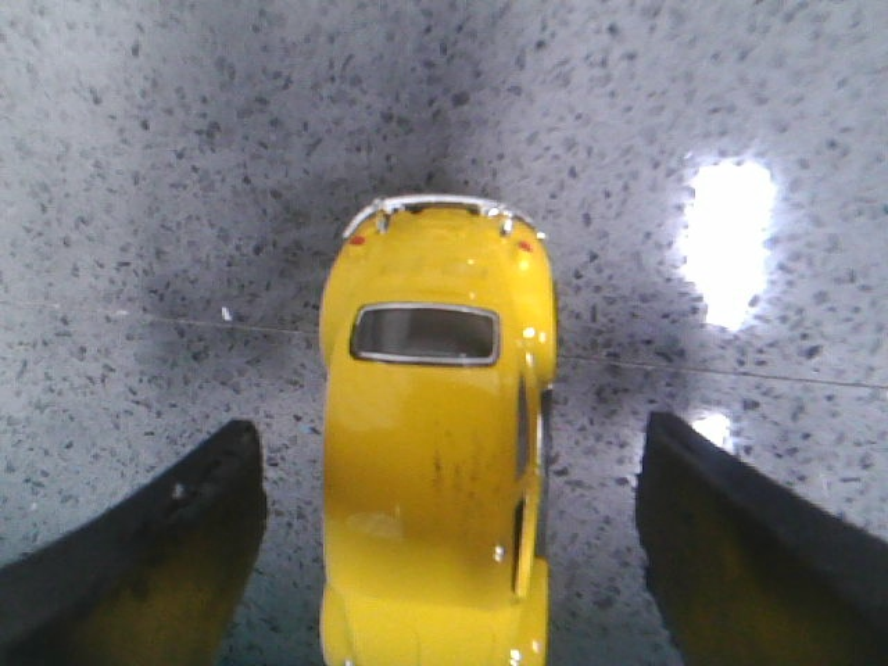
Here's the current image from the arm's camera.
Operator: How far away from the fingertips is the bright glare strip at pixel (729,214)?
Robot: Around 3.1 in.
Operator: How far away from the fingertips is the yellow beetle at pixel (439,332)?
Robot: Around 1.1 in.
